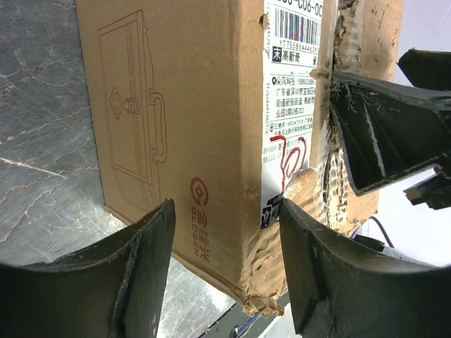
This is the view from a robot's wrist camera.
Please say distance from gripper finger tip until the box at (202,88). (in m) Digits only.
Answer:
0.062
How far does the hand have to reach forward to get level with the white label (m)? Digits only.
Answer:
0.047
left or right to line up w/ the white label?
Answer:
right
